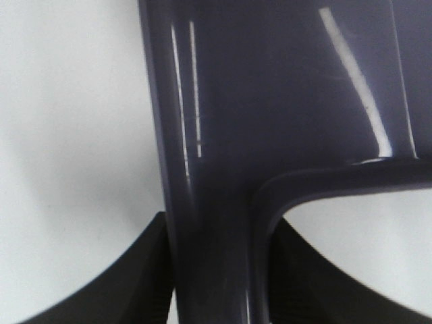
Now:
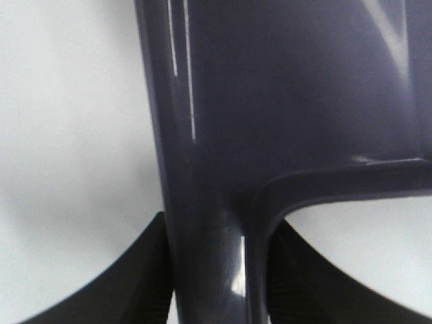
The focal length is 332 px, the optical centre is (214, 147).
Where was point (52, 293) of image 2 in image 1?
[101, 240]
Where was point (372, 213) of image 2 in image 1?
[400, 206]
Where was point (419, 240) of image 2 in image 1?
out of view
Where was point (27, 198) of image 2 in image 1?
[98, 149]
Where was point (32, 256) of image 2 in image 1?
[90, 204]
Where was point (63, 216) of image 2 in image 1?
[126, 170]
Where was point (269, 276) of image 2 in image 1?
on the gripper
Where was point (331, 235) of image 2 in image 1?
[361, 220]
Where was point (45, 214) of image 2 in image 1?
[111, 167]
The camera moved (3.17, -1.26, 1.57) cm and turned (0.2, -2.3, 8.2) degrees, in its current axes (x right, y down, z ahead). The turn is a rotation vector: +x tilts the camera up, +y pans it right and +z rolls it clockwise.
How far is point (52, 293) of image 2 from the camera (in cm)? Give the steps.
In image 1: (101, 240)
Lens distortion: small
Without the rotation = (101, 240) rotated by (-0.2, 2.3, -8.2) degrees = (130, 254)
Shift in x = 130 - 52 = 78 px
Pixels from centre = 130 - 214 = -84 px
Depth = (focal length * move right - pixels from centre * move ahead) / shift = (332 * 3.17 - (-84) * 1.57) / 78 = (1052.44 - (-131.88)) / 78 = 1184.32 / 78 = 15.2 cm
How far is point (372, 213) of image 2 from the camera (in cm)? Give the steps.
In image 1: (400, 206)
Lens distortion: small
Without the rotation = (400, 206) rotated by (-0.2, 2.3, -8.2) degrees = (425, 180)
Shift in x = 425 - 372 = 53 px
Pixels from centre = 425 - 214 = 211 px
Depth = (focal length * move right - pixels from centre * move ahead) / shift = (332 * 3.17 - 211 * 1.57) / 53 = (1052.44 - 331.27) / 53 = 721.17 / 53 = 13.6 cm
